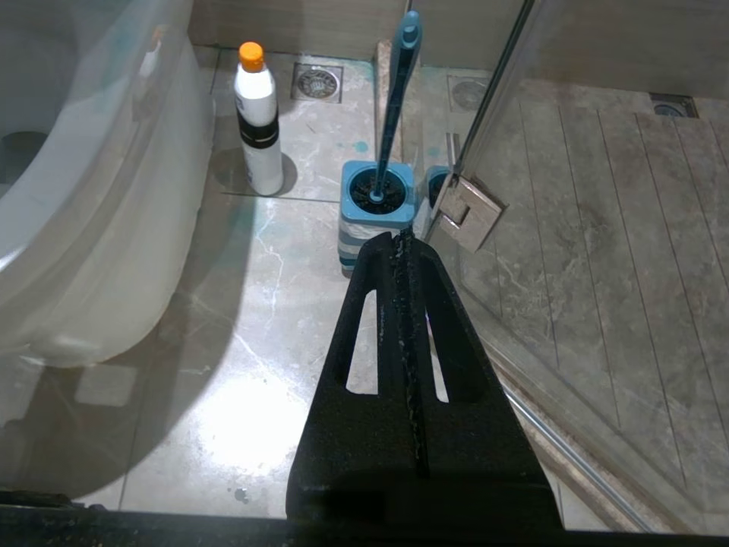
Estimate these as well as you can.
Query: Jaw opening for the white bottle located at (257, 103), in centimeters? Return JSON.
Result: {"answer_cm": 5.1}
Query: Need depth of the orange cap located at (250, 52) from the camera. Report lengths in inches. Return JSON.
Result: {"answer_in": 23.5}
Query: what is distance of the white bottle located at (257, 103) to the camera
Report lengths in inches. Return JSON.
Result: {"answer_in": 24.5}
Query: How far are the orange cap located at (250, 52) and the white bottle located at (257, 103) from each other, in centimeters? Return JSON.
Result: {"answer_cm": 6.0}
